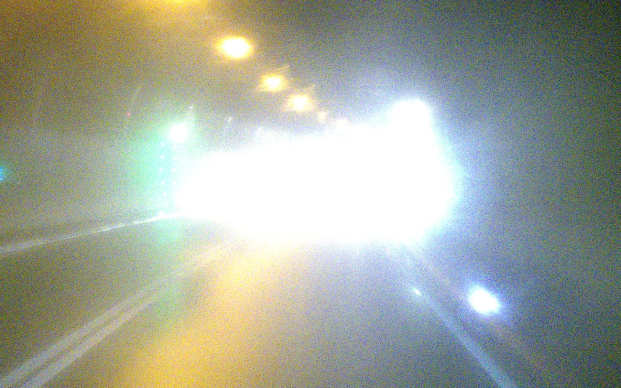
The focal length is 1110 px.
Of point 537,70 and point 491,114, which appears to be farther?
point 491,114

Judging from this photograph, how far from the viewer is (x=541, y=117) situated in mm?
16437

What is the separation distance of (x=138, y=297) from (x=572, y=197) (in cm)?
566

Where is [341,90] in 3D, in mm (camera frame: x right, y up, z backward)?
(1422, 4347, -48486)

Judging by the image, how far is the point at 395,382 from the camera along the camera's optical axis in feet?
26.9

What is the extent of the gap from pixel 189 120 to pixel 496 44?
28141mm

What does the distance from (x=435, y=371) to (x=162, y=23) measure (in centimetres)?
1855

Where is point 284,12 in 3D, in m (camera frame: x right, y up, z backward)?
(-0.52, 3.87, -24.28)

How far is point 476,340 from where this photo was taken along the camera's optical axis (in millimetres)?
10238

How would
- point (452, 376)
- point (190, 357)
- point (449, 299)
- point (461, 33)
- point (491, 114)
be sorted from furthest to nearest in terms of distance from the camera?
point (461, 33), point (491, 114), point (449, 299), point (190, 357), point (452, 376)

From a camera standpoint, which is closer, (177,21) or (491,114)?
(491,114)

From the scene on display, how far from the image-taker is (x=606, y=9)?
472 inches

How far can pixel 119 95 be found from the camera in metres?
34.5

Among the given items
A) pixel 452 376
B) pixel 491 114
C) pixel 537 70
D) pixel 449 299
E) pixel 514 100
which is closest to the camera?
pixel 452 376

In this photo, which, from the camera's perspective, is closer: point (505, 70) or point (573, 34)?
point (573, 34)

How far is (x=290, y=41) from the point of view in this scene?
29.7m

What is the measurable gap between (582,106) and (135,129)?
1004 inches

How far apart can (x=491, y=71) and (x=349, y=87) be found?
2772 cm

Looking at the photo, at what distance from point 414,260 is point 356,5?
21.9 feet

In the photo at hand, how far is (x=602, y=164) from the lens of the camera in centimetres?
1270

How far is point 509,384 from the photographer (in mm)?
8150

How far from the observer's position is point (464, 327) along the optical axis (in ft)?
36.5

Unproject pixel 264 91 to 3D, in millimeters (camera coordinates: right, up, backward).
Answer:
(-1933, 4325, -48746)
